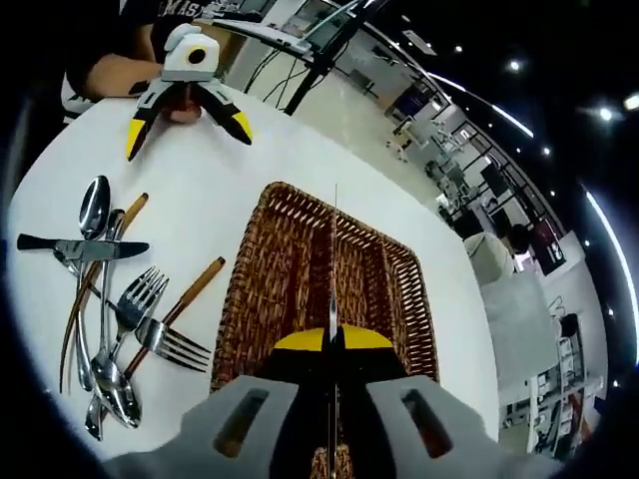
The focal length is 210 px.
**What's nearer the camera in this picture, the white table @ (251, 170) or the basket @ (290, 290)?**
basket

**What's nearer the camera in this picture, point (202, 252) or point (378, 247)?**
point (202, 252)

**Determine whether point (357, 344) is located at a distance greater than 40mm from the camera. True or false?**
true

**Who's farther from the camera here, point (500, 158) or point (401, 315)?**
point (500, 158)

